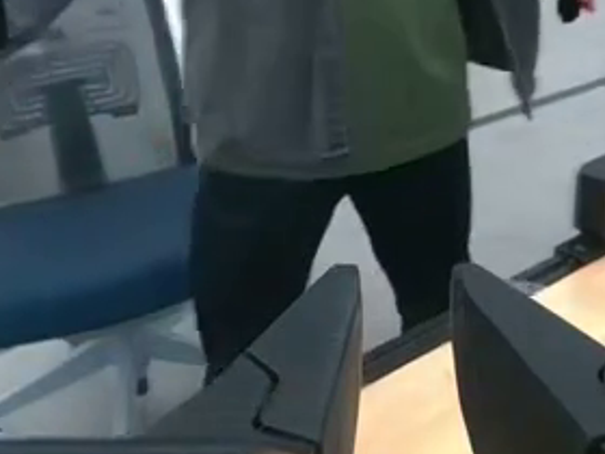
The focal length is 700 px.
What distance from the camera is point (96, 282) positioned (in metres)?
0.98

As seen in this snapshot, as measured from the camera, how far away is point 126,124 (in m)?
1.23

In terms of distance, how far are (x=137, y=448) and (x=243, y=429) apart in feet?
0.08

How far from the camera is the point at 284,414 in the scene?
0.209 feet

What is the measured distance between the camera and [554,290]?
1.276 feet

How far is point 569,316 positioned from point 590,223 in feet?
0.28

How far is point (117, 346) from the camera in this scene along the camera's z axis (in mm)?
1286

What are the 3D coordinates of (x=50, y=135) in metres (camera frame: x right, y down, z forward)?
(-0.416, -0.155, 1.180)

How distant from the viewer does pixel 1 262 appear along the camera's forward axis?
103.9 centimetres

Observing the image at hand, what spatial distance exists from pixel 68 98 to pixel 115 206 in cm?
19.9

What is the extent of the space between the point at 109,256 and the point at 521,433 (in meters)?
0.99

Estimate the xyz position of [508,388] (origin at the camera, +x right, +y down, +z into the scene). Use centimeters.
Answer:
(2.5, 1.9, 8.5)

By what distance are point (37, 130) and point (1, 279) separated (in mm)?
289

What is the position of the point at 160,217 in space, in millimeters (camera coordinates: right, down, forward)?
(-220, -17, 1119)

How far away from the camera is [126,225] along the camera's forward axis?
1.10 metres

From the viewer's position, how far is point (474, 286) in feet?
0.32

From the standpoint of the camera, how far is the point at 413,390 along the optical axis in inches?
13.11

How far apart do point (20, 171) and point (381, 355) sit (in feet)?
3.21
